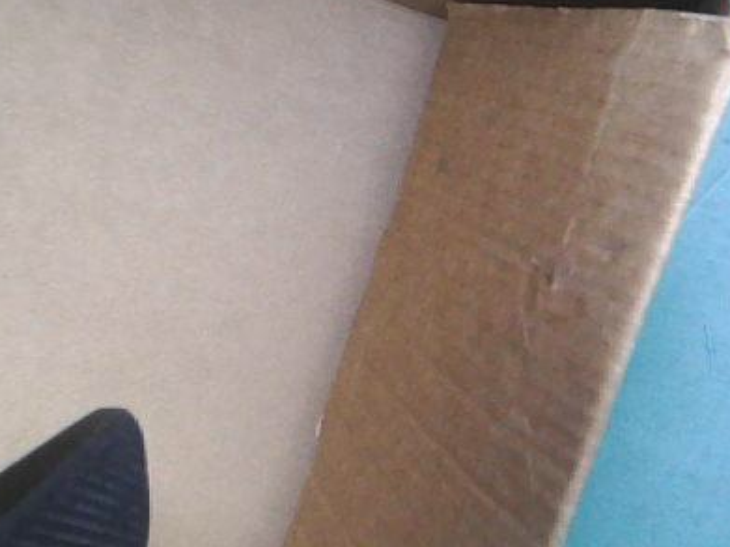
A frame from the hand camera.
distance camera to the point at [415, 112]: 252 mm
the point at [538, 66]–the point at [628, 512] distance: 135 mm
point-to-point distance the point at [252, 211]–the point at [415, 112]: 54 mm
